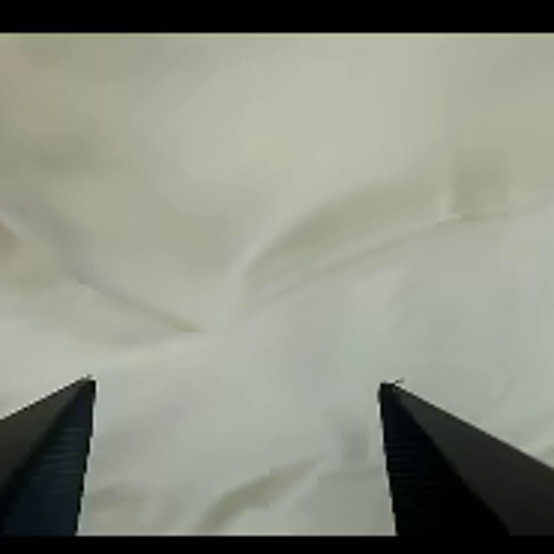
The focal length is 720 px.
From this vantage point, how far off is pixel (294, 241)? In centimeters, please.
21.2 cm
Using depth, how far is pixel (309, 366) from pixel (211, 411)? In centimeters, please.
3.7 cm
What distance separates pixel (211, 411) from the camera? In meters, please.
0.240 m
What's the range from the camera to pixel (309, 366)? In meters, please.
0.249 m
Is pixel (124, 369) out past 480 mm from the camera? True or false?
false
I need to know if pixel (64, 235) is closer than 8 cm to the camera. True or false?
false
